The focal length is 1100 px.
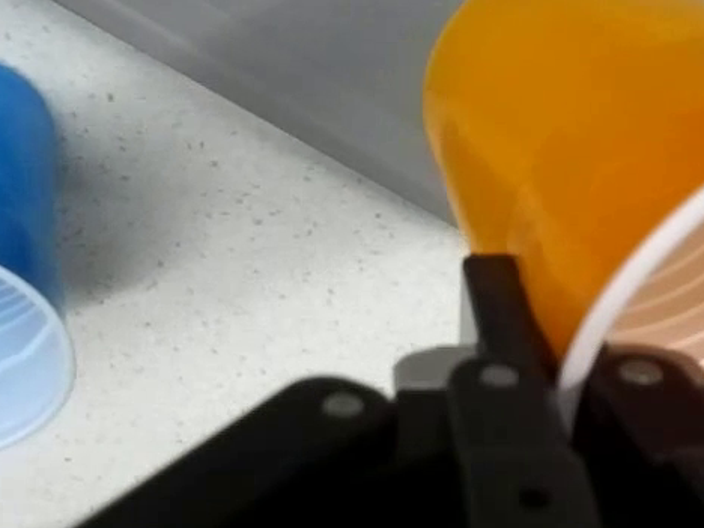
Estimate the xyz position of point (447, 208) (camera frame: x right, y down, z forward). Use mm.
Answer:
(36, -22, 422)

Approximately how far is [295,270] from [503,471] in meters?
0.361

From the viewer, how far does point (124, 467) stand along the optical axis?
53.1cm

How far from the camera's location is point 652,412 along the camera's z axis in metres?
0.122

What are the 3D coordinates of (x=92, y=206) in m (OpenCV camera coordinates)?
(-0.102, -0.023, 0.428)

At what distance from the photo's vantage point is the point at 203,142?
41.3cm

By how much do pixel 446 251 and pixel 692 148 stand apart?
0.330 metres

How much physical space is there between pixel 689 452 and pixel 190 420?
424mm

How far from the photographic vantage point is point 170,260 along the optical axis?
1.475 ft

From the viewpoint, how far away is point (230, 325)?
0.478m

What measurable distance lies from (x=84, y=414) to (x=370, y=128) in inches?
7.94

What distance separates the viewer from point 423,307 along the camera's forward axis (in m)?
0.483

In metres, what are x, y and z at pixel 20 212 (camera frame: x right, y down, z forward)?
(-0.099, -0.015, 0.323)

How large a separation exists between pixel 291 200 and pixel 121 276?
7.9cm

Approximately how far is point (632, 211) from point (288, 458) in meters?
0.053

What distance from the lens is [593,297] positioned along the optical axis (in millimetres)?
134

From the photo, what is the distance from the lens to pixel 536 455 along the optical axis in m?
0.105

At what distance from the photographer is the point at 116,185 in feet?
1.385
